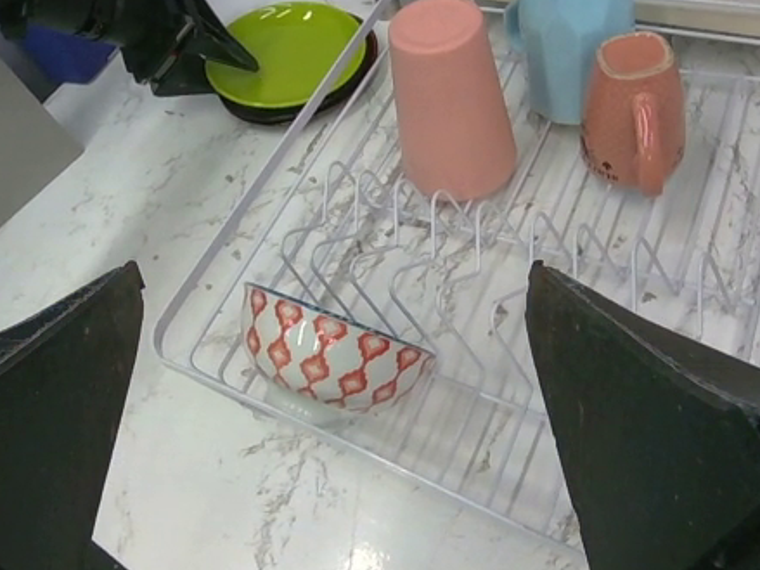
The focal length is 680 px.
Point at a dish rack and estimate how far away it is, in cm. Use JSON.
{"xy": [719, 259], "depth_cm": 43.9}
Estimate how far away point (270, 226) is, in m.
0.509
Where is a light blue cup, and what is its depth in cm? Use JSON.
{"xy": [573, 6], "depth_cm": 44.5}
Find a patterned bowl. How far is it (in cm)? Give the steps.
Location: (338, 362)
Opposite edges: (243, 326), (409, 390)
Apparent size = √((409 - 243)² + (390 - 326)²) = 178 px
Physical size ≈ 9.4 cm
Depth = focal length × physical size / apparent size = 680 × 9.4 / 178 = 35.9 cm
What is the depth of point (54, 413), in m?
0.104
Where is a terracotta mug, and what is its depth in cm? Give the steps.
Location: (634, 118)
Opposite edges: (633, 33), (633, 186)
Apparent size = 186 - 33 = 153 px
Physical size ≈ 9.9 cm
Depth = focal length × physical size / apparent size = 680 × 9.9 / 153 = 44.0 cm
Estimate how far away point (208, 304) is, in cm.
52.1
